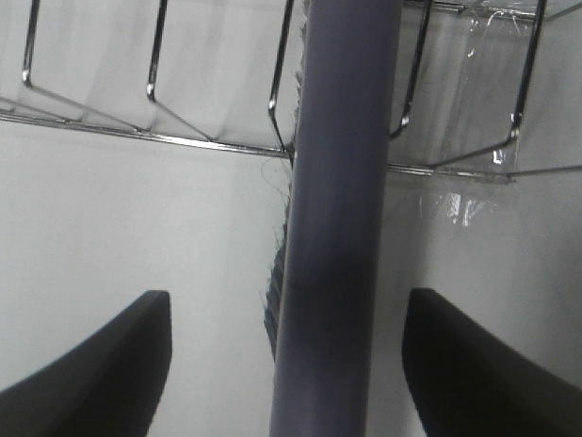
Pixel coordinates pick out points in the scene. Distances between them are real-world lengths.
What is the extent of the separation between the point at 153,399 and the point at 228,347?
0.152 metres

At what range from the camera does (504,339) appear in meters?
0.248

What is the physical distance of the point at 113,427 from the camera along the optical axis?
0.277 feet

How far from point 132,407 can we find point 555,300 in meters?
0.224

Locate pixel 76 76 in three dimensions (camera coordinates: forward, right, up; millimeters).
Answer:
(244, -111, 74)

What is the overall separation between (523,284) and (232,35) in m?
0.195

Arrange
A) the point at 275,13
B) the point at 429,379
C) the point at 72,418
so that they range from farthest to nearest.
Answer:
the point at 275,13
the point at 429,379
the point at 72,418

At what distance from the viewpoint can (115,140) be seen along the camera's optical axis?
24.7 cm

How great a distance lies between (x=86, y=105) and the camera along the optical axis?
0.804 feet

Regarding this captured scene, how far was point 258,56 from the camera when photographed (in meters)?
0.238

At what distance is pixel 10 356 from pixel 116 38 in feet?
0.596

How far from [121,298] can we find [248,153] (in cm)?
10.4

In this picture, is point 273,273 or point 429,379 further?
point 273,273

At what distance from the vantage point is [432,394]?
104 mm

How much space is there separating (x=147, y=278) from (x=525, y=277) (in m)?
0.196

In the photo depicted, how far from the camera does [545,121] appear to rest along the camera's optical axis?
0.235 meters

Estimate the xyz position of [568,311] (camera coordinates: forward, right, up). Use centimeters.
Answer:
(24.5, 14.1, -4.7)

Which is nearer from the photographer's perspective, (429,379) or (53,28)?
(429,379)

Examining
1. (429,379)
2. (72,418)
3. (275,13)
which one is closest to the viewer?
(72,418)

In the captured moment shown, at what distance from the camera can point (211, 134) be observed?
244 mm

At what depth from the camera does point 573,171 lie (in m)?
0.237

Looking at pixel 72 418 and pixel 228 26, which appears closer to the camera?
pixel 72 418

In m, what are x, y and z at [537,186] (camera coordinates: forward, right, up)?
(0.238, 0.123, 0.016)
